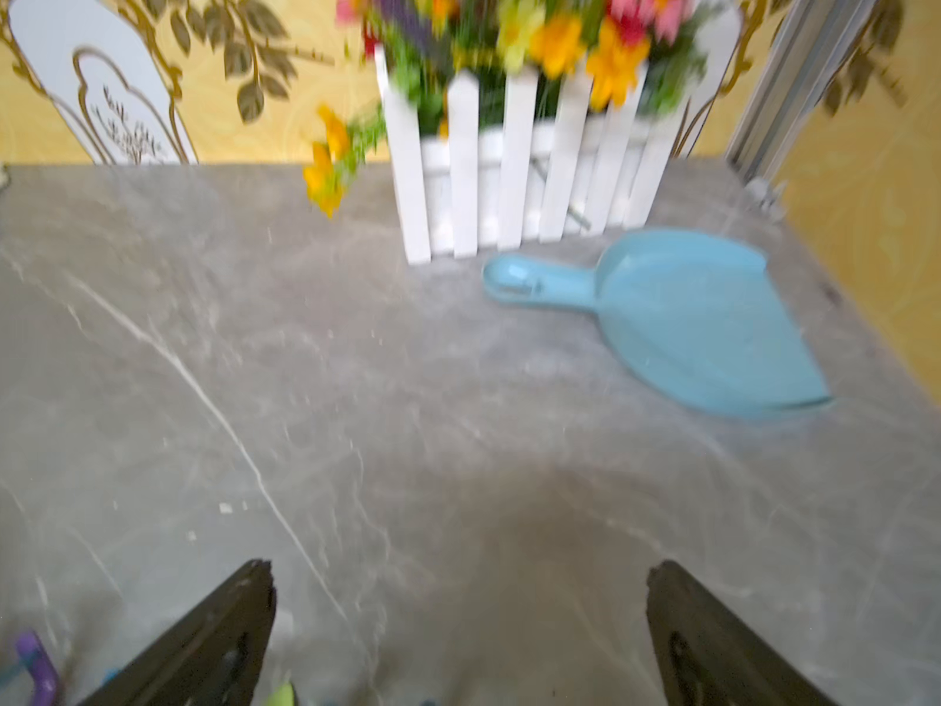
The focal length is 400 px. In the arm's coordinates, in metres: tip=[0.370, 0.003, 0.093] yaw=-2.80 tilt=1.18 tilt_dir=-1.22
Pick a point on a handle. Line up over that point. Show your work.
Handle: pixel (522, 280)
Spot straight below the gripper: (460, 642)
Gap right in the picture: about 0.040 m
Gap up in the picture: about 0.176 m
Picture right, in the arm's axes = (cos(yaw), sin(yaw)) = (cos(-2.80), sin(-2.80)) = (-0.942, -0.335)
Picture up, in the arm's axes = (-sin(yaw), cos(yaw)) = (0.335, -0.942)
Move = gap right * picture right + gap up * picture up = 0.040 * (-0.942, -0.335) + 0.176 * (0.335, -0.942) = (0.021, -0.179) m
New position = tip + move = (0.370, 0.003) + (0.021, -0.179) = (0.391, -0.176) m
Distance to move = sqrt(0.021^2 + (-0.179)^2) = 0.180 m
Lined up already (within 0.02 m)? 0.180 >= 0.02, so no
